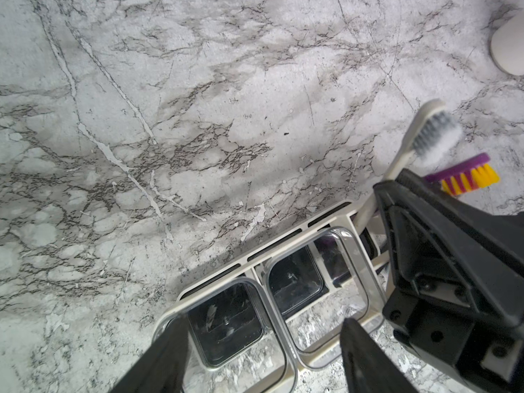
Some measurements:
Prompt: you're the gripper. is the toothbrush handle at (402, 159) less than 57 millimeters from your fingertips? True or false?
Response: false

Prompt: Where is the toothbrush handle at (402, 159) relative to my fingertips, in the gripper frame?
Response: right by 77 millimeters; up by 46 millimeters; forward by 61 millimeters

